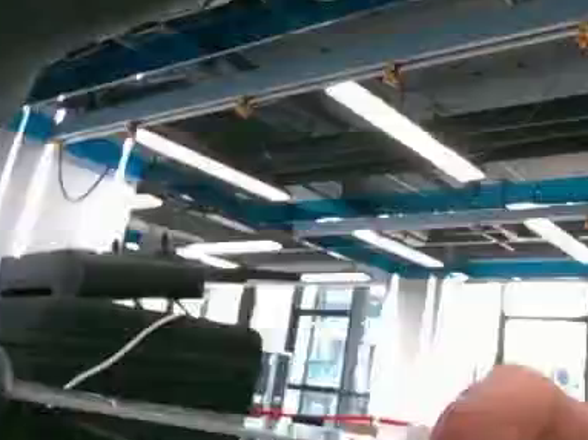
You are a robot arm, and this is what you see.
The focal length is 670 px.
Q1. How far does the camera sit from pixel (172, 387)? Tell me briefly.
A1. About 23.6 in from the camera.

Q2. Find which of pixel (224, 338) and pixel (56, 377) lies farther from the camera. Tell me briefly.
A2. Pixel (224, 338), I'd say.

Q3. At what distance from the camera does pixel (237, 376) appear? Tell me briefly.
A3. The camera is 25.1 in from pixel (237, 376).

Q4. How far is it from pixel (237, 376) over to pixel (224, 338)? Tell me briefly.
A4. 1.4 in or so.

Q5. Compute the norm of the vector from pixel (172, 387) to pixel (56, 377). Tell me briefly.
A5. Best guess: 3.6 in.

